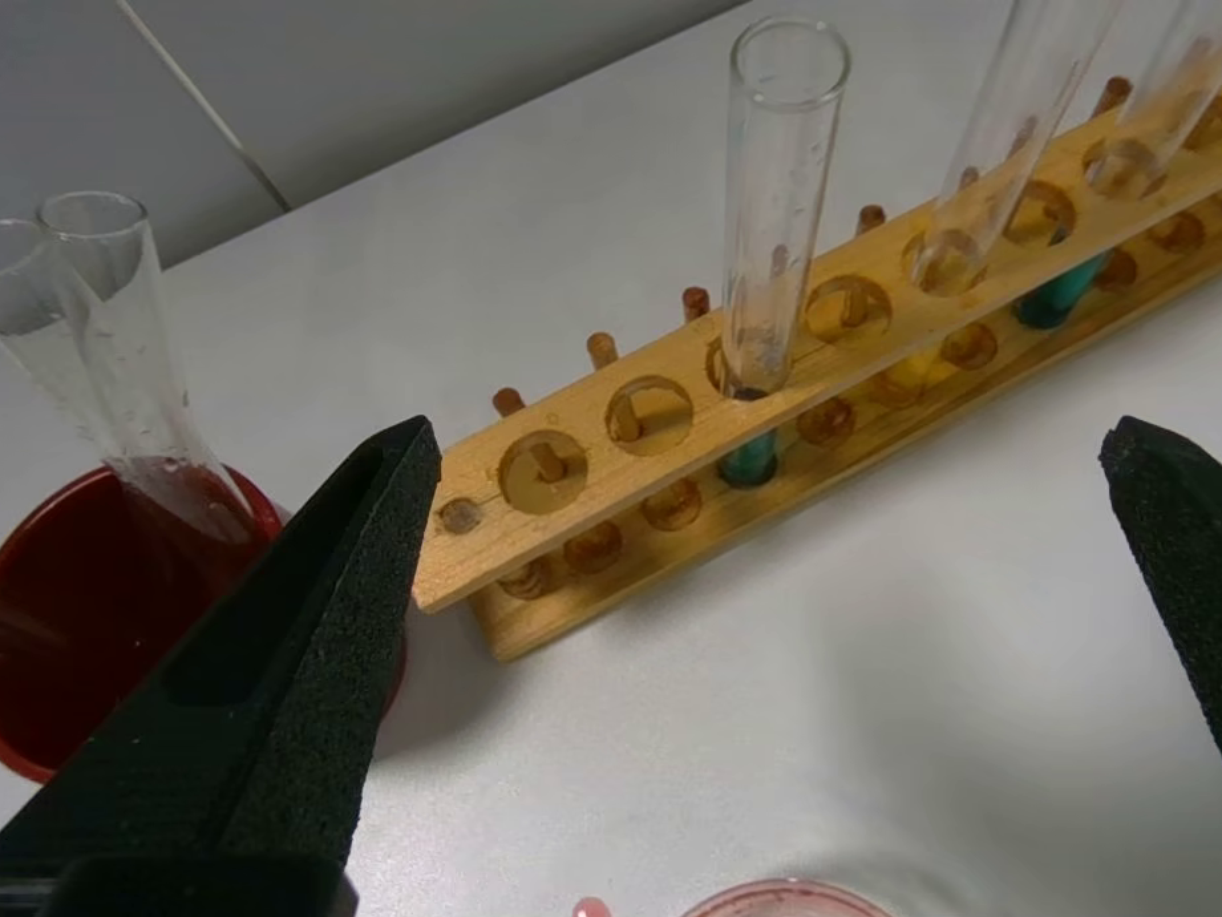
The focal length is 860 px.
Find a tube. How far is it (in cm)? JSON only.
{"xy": [790, 61], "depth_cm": 13.2}
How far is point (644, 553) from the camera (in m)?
0.281
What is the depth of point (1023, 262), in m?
0.227
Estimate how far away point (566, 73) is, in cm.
37.8
